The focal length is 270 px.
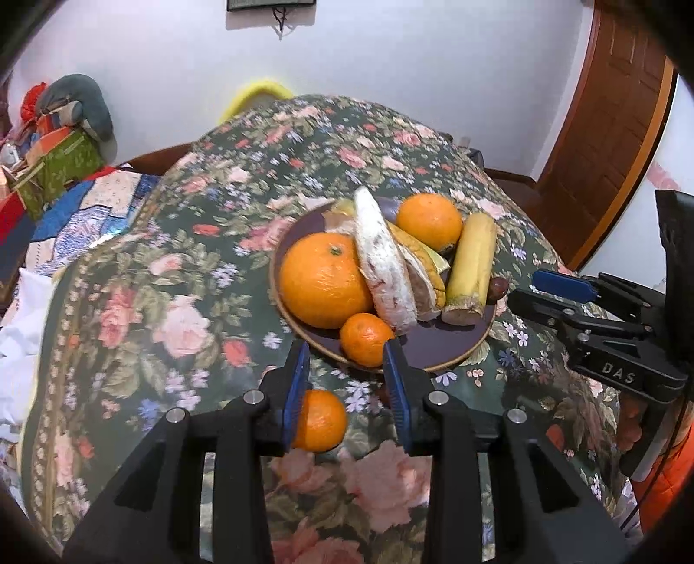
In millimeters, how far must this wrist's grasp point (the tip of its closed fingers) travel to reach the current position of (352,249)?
67

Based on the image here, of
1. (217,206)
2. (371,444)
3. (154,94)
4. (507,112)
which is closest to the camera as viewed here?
(371,444)

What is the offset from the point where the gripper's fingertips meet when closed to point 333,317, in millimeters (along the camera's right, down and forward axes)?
(-8, -12, 29)

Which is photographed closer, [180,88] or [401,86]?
[180,88]

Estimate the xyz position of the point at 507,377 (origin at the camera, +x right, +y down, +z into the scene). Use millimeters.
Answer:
(123, 75, 170)

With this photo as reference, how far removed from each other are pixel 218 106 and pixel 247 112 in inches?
31.61

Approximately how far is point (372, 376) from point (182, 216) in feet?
0.843

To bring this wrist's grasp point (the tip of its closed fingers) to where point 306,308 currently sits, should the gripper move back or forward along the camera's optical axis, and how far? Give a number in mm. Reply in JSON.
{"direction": "forward", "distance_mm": 27}

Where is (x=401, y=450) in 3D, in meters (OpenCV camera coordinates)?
(0.033, 0.104, 0.137)

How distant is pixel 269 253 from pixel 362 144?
0.966ft

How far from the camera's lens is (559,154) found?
1.413 m

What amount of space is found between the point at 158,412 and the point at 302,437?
97 mm

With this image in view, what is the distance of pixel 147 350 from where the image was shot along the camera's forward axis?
141 millimetres

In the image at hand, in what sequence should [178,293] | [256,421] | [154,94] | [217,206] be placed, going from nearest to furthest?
1. [256,421]
2. [178,293]
3. [217,206]
4. [154,94]

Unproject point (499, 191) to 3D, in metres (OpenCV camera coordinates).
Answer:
(0.303, -0.176, 0.452)

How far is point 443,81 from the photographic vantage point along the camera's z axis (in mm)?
1137

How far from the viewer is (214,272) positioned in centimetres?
20.5

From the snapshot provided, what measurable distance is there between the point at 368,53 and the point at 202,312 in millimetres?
1414

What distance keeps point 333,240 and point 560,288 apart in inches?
7.12

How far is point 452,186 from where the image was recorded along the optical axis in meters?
0.371

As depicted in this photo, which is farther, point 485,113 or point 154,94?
point 485,113

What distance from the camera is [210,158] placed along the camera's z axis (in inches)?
16.31

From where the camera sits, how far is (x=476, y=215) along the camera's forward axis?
0.737 feet

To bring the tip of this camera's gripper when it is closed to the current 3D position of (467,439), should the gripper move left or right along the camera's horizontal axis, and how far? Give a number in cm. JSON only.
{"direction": "right", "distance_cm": 3.3}

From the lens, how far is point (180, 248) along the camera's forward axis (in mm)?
215

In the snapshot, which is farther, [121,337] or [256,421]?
[121,337]

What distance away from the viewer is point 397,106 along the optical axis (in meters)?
1.243
